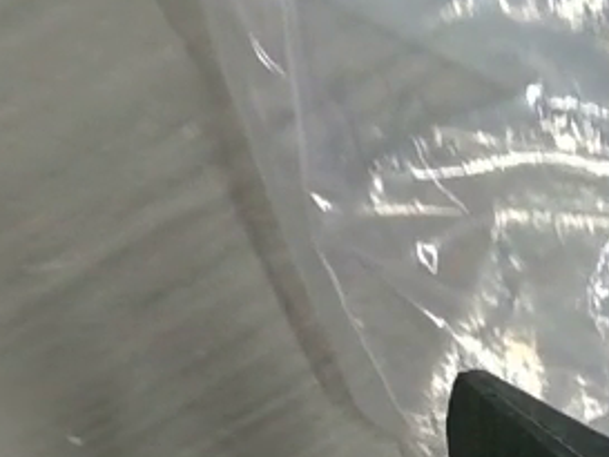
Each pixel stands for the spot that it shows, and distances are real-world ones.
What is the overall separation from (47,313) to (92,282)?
16 mm

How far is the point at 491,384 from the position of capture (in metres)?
0.136

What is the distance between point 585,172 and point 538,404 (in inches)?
6.22

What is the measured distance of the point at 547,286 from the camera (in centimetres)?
26.4

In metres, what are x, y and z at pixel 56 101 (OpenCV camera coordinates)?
(-0.076, -0.039, 0.265)

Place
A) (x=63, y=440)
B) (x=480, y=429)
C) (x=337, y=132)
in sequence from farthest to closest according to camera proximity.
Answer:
(x=337, y=132), (x=63, y=440), (x=480, y=429)

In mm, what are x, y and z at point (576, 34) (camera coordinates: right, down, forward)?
(81, -58, 278)

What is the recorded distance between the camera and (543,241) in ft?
0.875

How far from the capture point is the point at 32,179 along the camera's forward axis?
261mm

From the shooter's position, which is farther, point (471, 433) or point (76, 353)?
point (76, 353)

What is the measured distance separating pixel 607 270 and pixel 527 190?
0.033 m

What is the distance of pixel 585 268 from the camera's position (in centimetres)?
26.6

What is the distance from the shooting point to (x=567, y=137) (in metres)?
0.272

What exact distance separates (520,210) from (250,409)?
0.099 metres

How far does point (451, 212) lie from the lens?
26.6cm

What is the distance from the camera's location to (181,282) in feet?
0.847

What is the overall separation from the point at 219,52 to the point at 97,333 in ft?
0.306

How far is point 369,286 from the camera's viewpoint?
0.857ft

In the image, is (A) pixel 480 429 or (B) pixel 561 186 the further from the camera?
(B) pixel 561 186

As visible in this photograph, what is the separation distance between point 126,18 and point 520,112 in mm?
123

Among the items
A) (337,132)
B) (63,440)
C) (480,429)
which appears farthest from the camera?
(337,132)

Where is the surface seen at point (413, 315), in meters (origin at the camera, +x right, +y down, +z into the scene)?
(0.031, 0.026, 0.261)

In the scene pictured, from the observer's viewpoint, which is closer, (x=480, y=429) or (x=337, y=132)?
(x=480, y=429)
